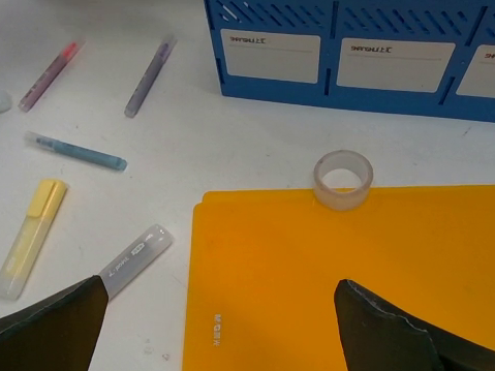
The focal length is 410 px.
Would you say the tape roll at column 343, row 159 or the orange-capped highlighter at column 52, row 190 is closer to the gripper's fingertips? -> The tape roll.
In the direction the gripper is pointing, would moving 6.8 in take the fingertips beyond the orange folder at column 451, row 253? Write 1 for yes and 0 for no. -> 1
Getting the orange-capped highlighter at column 52, row 190 to the orange folder at column 451, row 253 means moving it which way on screen, right or left? -> Right.
